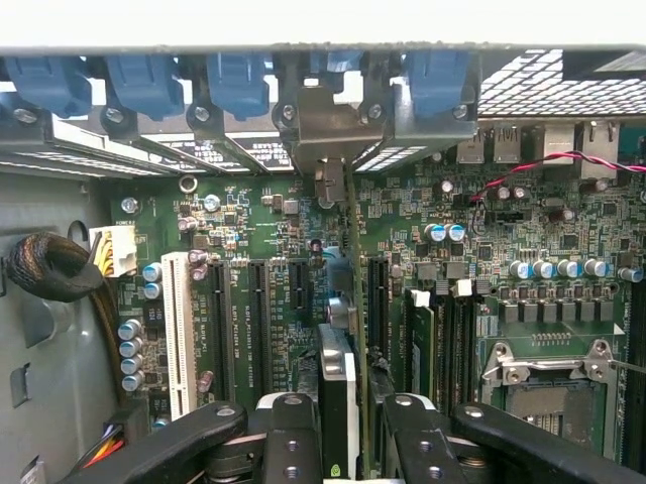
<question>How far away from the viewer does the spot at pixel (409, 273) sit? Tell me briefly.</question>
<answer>About 20.9 cm from the camera.</answer>
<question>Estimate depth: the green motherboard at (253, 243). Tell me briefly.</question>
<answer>20.6 cm, roughly.</answer>
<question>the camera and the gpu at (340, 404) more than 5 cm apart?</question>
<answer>Yes</answer>
